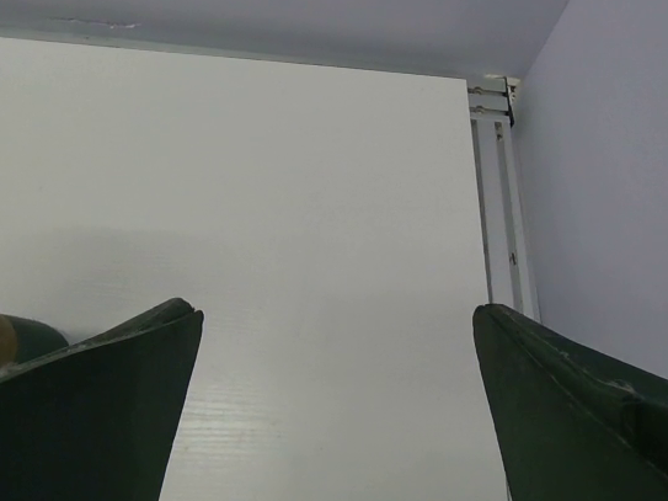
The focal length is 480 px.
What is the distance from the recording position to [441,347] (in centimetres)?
42.0

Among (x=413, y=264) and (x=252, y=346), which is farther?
(x=413, y=264)

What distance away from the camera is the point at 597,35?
1.433 feet

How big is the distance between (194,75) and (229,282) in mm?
250

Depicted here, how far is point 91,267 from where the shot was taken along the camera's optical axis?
0.428 meters

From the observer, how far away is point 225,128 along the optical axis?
1.654ft

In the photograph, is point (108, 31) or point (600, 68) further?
point (108, 31)

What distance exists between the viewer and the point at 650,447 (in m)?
0.065

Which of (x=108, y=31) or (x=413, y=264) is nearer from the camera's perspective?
(x=413, y=264)

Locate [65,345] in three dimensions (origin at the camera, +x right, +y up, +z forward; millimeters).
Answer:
(-217, -77, 392)

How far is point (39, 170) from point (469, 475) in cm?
47.5

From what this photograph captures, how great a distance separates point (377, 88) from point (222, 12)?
0.628 feet

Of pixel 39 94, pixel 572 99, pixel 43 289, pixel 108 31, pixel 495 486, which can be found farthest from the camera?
pixel 108 31

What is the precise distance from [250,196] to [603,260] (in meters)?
0.324

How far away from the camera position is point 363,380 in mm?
403

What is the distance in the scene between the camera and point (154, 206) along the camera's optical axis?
459 mm

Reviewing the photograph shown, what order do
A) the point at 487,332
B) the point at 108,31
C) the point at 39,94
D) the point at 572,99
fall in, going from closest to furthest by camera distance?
the point at 487,332
the point at 572,99
the point at 39,94
the point at 108,31

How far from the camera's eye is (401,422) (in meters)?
0.390

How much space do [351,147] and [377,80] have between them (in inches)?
3.99

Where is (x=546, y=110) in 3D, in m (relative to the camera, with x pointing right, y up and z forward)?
(0.233, 0.153, 0.519)

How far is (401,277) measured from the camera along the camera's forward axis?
1.462 ft

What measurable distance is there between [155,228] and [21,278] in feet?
0.389

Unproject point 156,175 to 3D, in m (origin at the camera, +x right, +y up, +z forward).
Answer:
(-0.173, 0.073, 0.474)
